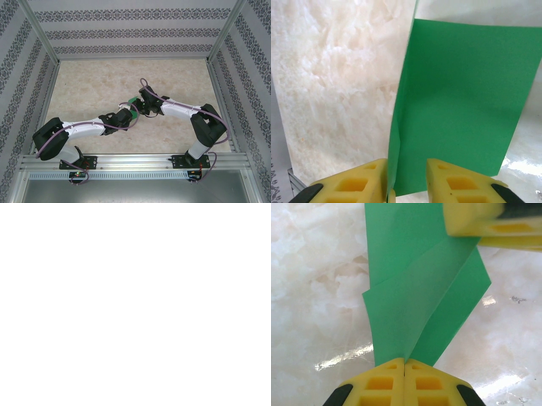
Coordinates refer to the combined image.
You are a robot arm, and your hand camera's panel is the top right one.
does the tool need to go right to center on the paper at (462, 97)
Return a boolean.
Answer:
True
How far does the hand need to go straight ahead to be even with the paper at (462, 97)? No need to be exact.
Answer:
6cm.
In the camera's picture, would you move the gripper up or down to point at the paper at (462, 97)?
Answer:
Up.
